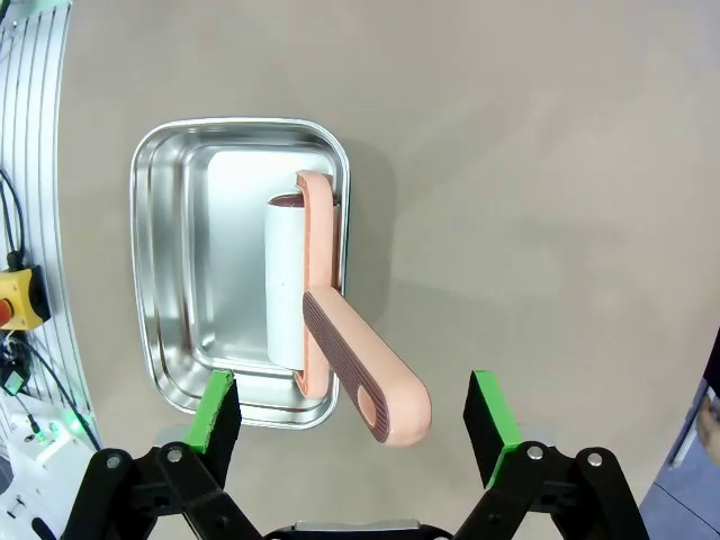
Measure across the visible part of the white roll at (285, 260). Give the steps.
Physical size ≈ 10.3 cm
Edge pixels: (285, 195), (285, 367)
Apparent size = 367 - 195 = 172 px
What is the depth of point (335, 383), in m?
0.240
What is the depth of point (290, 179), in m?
0.256
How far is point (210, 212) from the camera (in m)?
0.265
